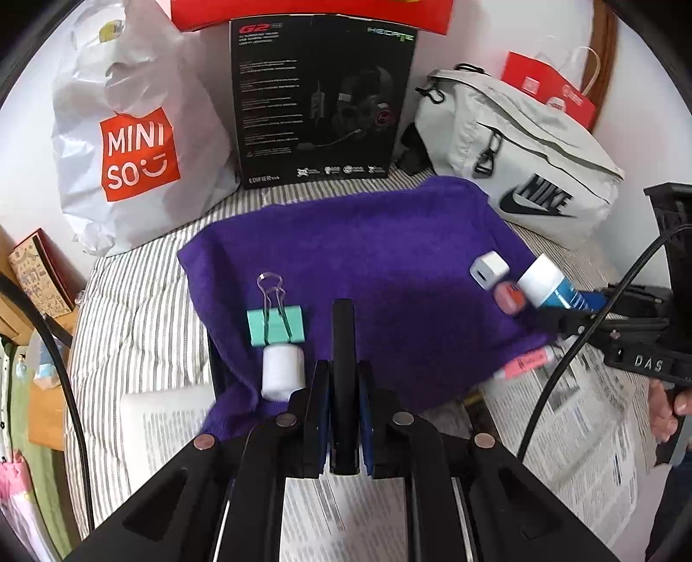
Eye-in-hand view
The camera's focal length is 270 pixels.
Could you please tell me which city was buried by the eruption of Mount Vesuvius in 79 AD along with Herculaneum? Pompeii was buried by that eruption along with Herculaneum.
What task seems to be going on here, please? A gripper seems to be handling a black stick-like object over a purple cloth with small items on it.
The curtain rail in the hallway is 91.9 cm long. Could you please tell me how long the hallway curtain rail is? The hallway curtain rail is 91.9 cm long.
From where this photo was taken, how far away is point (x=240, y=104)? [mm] 220 mm
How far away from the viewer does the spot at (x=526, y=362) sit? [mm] 194 mm
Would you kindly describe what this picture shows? Black gripper jaws reach over a purple cloth holding small objects, with a Miniso bag, a headset box and a pale Nike bag behind it and printed pages in front.
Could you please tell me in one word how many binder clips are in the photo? One
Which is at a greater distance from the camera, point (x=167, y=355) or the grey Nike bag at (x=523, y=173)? the grey Nike bag at (x=523, y=173)
